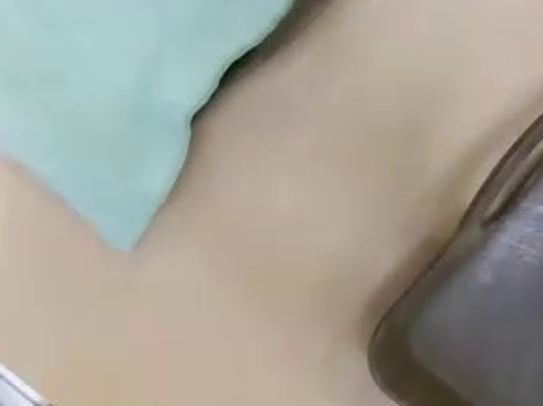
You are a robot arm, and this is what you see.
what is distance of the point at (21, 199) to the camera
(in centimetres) 38.6 centimetres
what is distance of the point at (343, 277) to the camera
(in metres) 0.369 metres
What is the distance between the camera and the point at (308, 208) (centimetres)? 36.4 centimetres
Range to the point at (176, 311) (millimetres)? 386 millimetres
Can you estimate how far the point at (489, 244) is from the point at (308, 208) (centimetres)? 10.0 centimetres
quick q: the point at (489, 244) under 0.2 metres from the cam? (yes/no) No
